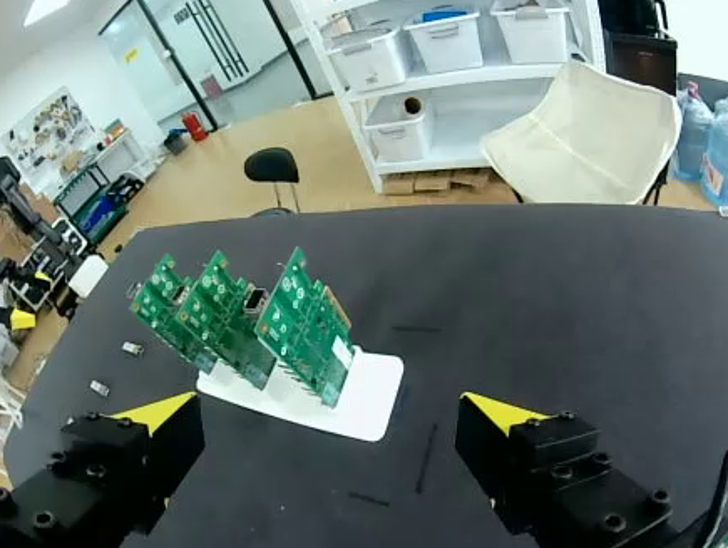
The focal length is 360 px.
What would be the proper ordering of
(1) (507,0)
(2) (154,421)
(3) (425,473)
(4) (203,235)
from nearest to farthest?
(2) (154,421), (3) (425,473), (4) (203,235), (1) (507,0)

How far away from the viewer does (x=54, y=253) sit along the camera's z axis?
1.718 meters

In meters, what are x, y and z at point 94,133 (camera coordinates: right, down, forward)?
(-3.177, -1.701, 3.056)

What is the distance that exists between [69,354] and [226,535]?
0.544 meters

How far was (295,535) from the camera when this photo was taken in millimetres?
223

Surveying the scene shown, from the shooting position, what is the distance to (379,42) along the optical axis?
3.730ft

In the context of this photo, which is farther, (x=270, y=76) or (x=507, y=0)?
(x=270, y=76)

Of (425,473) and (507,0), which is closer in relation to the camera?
(425,473)

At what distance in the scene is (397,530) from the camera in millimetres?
208

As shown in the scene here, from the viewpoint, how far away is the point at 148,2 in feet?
8.300

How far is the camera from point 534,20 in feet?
2.963

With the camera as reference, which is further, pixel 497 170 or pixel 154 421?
pixel 497 170

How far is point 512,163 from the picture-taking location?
3.395ft

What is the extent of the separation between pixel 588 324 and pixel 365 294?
22.8 cm

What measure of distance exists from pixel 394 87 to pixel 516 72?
0.507m

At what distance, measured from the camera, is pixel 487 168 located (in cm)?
158.6

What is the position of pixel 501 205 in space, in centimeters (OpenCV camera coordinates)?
(16.7, -8.3, 40.1)

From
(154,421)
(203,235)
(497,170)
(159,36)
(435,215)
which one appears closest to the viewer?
(154,421)

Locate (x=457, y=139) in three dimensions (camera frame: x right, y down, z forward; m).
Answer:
(0.464, -0.652, 1.602)

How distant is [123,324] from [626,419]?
69.1 cm

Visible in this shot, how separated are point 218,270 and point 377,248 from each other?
0.212m

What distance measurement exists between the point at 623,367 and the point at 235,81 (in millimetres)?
4193

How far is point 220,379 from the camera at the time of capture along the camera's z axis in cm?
35.6
